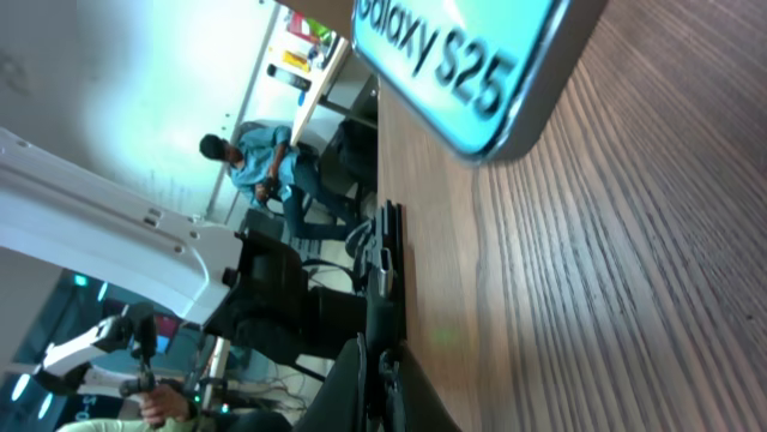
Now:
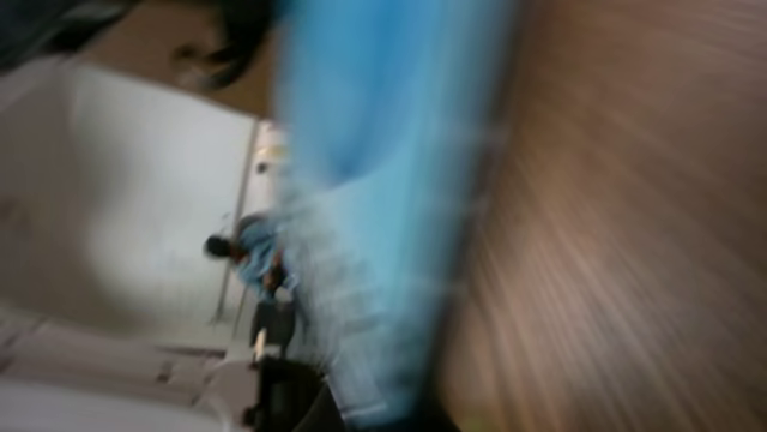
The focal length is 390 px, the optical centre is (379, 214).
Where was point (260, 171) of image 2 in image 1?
[271, 73]
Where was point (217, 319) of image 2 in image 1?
[206, 217]
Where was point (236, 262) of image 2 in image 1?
[231, 165]
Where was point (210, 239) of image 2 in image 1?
[208, 136]
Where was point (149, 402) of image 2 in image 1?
[129, 246]
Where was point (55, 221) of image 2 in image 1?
[51, 85]
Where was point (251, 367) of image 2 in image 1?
[236, 236]
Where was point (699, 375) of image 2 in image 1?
[688, 303]
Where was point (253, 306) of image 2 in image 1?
[243, 211]
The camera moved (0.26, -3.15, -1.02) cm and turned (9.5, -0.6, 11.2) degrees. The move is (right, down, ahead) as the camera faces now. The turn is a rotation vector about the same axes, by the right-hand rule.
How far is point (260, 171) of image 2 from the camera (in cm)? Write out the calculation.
In image 1: (271, 73)
Lens distortion: small
With the camera's turn undone = (271, 73) rotated by (-9.5, 0.6, -11.2) degrees = (261, 164)
Shift in y = 164 − 171 = -7 px, too small to triangulate
Estimated depth ≈ 245.1 cm
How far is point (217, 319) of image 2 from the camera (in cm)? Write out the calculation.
In image 1: (206, 217)
Lens distortion: small
With the camera's turn undone = (206, 217) rotated by (-9.5, 0.6, -11.2) degrees = (217, 316)
Shift in y = 316 − 319 = -3 px, too small to triangulate
Estimated depth ≈ 308.5 cm
